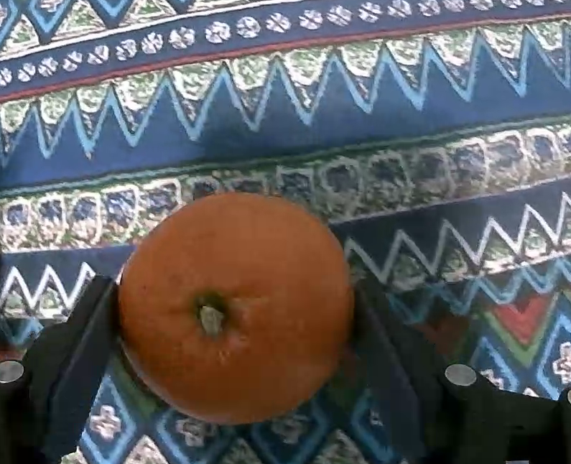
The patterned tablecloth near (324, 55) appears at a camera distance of 7 inches.
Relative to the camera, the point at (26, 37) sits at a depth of 7 inches.
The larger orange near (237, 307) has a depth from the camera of 4 inches.
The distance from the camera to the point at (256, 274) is 4 inches.
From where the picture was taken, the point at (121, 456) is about 6 inches away.
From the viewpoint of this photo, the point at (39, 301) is 7 inches away.
